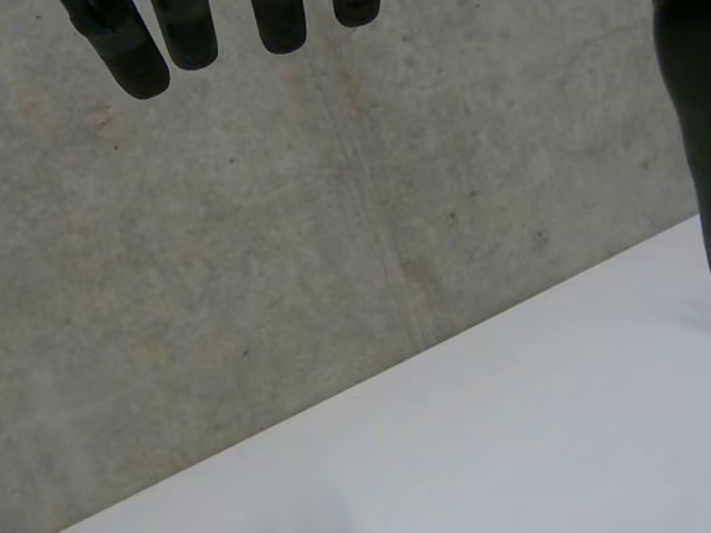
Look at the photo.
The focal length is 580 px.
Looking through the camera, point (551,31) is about 0.742m away.
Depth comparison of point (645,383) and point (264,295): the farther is point (264,295).
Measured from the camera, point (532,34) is 0.736m away.
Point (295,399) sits 0.732m from the camera.
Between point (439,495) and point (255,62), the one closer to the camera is point (439,495).
